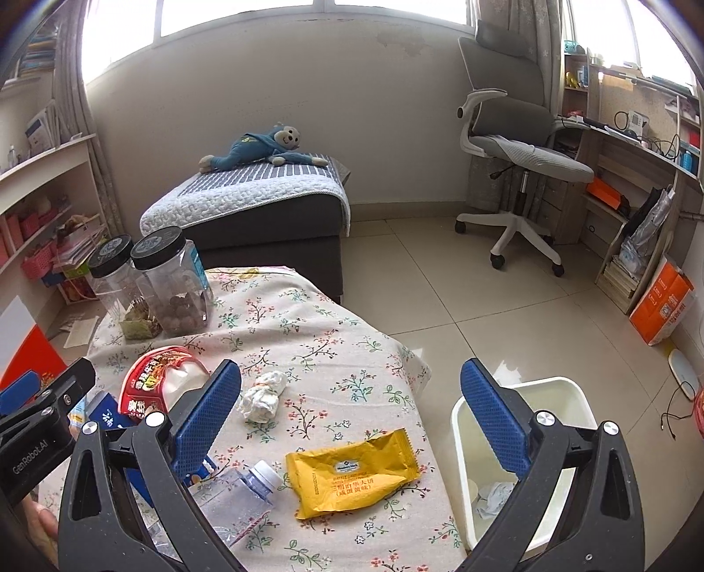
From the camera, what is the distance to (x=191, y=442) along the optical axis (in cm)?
6.4

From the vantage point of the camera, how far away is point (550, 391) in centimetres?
29.2

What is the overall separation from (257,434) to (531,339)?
0.773m

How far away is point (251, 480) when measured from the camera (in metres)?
0.190

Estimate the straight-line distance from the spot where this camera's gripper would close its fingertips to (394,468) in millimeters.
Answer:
173

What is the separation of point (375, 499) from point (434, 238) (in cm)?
110.5

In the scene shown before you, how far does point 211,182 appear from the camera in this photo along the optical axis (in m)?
0.667

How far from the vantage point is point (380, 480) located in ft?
0.701

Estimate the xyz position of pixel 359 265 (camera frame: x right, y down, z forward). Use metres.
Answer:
(0.027, -0.081, 1.001)

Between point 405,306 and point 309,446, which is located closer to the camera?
point 309,446

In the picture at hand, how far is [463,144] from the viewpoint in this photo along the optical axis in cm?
101.7

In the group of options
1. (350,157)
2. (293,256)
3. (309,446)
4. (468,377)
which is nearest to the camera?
(468,377)

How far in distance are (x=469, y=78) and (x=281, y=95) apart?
2.632 ft

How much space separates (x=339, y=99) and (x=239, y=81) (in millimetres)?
440

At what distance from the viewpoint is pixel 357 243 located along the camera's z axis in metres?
1.141

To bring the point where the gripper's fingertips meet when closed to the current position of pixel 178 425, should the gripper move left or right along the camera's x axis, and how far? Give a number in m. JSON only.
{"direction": "left", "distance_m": 0.056}

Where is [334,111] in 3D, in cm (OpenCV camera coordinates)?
(-7.6, -74.9, 98.3)

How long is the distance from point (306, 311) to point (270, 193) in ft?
1.017

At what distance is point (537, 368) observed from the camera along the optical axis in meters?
0.599

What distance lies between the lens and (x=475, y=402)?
0.304 ft

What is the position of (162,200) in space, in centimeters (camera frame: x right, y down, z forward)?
(-54.0, -24.6, 60.4)

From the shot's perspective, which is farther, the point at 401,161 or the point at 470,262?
the point at 401,161

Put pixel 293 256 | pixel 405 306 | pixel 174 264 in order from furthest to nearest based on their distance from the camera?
pixel 405 306 → pixel 293 256 → pixel 174 264

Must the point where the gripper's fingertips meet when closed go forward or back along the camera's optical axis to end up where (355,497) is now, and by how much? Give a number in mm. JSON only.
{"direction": "forward", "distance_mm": 67}

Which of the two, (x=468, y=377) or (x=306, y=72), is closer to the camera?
(x=468, y=377)

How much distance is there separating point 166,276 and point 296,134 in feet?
2.345

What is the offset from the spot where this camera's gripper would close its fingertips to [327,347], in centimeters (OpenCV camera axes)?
(-3.5, 4.6, 24.0)
